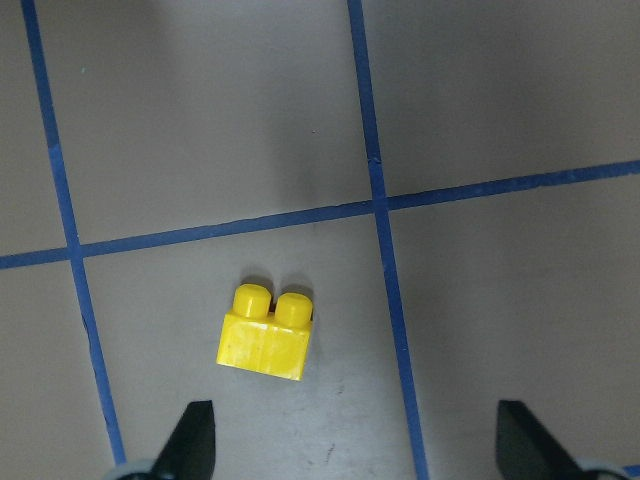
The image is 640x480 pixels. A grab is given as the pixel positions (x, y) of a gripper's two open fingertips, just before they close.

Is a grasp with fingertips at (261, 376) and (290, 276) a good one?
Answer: Yes

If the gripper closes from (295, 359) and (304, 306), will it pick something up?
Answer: No

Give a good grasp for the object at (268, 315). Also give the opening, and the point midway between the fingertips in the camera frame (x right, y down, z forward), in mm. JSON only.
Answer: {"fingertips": [[213, 316], [324, 338]], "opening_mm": 85, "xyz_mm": [-42, 66, 347]}

